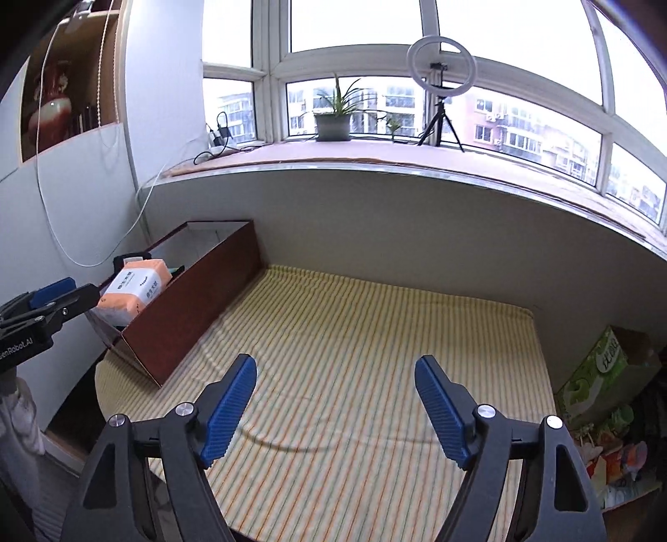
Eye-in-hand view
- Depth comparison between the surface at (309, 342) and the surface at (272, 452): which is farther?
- The surface at (309, 342).
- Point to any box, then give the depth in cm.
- (187, 300), 31.5 cm
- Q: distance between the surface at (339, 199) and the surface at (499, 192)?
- Around 23.6 cm.
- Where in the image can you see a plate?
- Not in this picture.
